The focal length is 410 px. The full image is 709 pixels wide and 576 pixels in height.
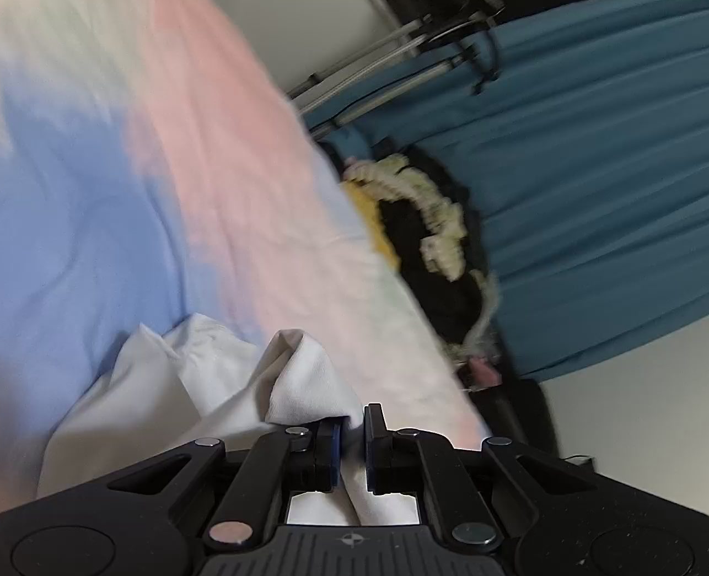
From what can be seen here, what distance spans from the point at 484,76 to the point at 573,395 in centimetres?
160.9

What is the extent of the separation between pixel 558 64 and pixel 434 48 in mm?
506

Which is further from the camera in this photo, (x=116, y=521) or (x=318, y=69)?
(x=318, y=69)

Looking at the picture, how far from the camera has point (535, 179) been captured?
1527 millimetres

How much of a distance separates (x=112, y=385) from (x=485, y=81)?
1.189 metres

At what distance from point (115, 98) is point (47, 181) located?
0.363 ft

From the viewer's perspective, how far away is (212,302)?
30.0 centimetres

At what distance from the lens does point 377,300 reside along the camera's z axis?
0.602m

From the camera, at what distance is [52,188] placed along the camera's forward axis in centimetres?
19.8

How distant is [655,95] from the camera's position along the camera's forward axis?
1.201m

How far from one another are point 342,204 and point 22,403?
0.501 metres

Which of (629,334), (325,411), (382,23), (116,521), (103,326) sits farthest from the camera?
(629,334)

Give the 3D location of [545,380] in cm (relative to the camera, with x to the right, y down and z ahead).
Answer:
(104.8, 49.4, 205.2)

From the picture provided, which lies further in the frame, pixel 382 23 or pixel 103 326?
pixel 382 23

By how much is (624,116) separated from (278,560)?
1.807m

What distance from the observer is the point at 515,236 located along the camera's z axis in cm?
166.9

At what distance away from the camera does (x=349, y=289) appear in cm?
53.4

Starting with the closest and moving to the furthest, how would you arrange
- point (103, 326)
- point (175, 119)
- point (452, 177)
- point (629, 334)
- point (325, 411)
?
point (325, 411) < point (103, 326) < point (175, 119) < point (452, 177) < point (629, 334)

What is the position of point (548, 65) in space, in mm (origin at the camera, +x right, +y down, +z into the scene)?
(710, -831, 1245)

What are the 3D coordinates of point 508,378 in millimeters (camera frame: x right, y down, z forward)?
(785, 455, 1972)

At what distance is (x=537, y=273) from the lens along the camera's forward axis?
66.78 inches

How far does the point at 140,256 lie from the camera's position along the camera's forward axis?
250 mm
